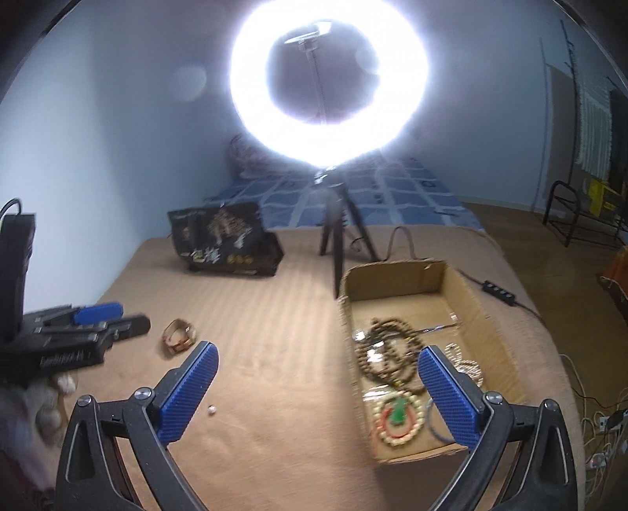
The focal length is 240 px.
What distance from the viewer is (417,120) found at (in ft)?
3.977

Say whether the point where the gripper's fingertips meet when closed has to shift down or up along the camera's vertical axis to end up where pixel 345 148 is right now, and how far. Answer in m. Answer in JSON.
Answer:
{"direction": "up", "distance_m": 0.206}

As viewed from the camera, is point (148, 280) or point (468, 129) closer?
point (148, 280)

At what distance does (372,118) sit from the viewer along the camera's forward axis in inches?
10.09

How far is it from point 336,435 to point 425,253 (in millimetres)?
384

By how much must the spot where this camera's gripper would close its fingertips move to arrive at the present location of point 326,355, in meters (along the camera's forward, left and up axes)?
(0.172, -0.012, -0.070)

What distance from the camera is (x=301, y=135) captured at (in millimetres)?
302

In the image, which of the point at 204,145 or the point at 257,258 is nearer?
the point at 257,258

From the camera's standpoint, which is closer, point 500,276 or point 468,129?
point 500,276

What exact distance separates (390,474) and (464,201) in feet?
5.956

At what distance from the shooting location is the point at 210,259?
1.488 feet

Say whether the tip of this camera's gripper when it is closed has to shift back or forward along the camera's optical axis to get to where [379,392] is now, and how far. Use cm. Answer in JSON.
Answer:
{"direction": "forward", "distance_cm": 11.7}

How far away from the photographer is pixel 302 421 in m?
0.231

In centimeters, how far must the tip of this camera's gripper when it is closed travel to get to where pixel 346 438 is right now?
16.3

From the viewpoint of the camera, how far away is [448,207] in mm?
667

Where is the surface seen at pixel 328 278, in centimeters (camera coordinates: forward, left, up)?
(43.3, -2.2, -0.9)

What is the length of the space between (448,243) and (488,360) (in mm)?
323

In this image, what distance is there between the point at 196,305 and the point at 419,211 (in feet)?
2.072

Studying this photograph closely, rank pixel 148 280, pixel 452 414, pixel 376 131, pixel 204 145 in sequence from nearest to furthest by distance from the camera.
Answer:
pixel 452 414 < pixel 376 131 < pixel 148 280 < pixel 204 145

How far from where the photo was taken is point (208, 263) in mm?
458

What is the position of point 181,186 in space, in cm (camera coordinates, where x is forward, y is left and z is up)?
(77.1, 51.2, 33.1)

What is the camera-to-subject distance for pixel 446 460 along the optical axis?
0.546 ft

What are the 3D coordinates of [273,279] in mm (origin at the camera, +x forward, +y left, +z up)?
(443, 80, -12)

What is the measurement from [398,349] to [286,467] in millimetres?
197

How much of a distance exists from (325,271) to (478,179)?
1618 mm

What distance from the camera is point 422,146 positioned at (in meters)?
1.315

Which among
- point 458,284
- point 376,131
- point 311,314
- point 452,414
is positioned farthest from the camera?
point 311,314
